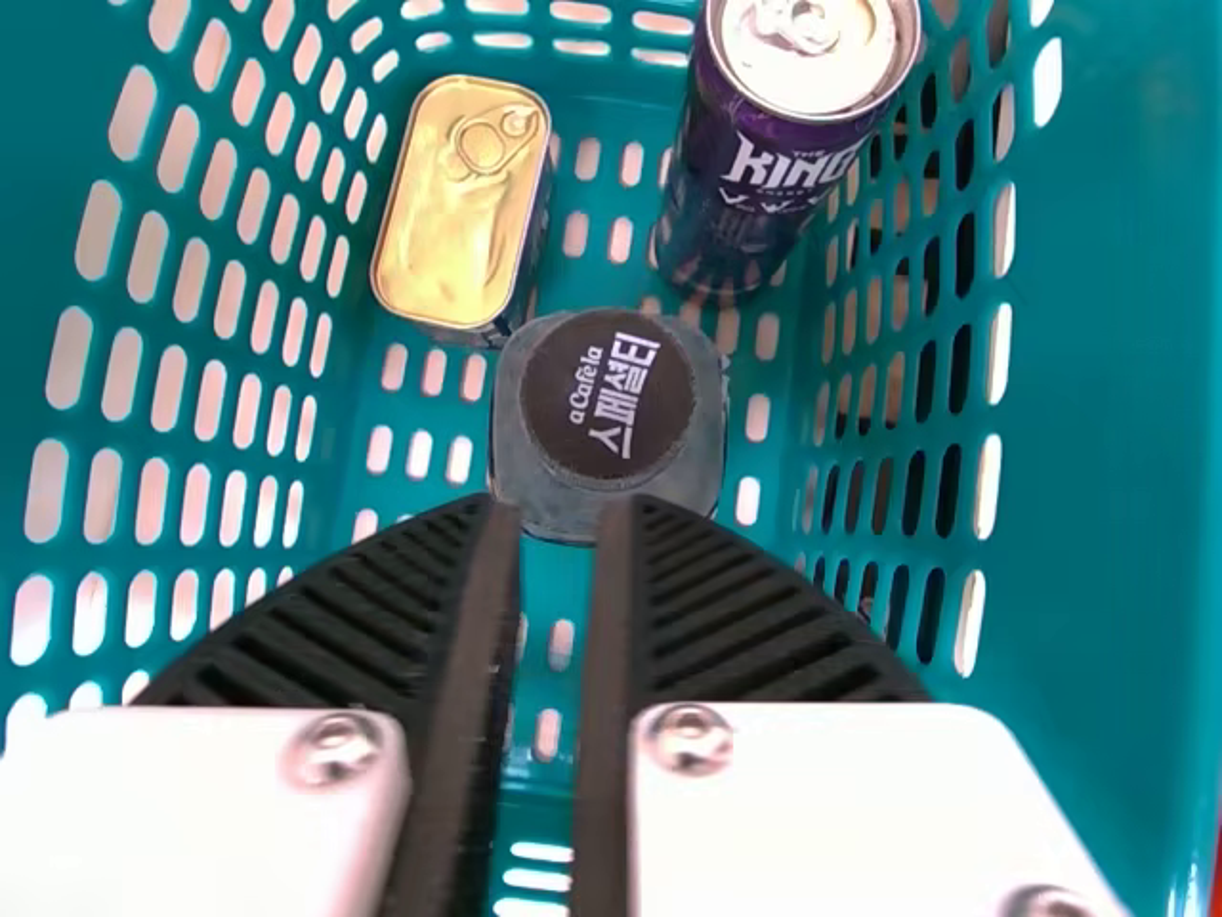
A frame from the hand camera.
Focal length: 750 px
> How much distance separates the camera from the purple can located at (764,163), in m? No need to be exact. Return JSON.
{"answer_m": 0.20}
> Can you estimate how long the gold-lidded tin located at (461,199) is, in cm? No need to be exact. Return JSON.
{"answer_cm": 10}
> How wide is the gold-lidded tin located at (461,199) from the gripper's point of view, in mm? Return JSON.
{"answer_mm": 55}
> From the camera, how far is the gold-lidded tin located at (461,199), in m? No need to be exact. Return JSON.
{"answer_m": 0.29}
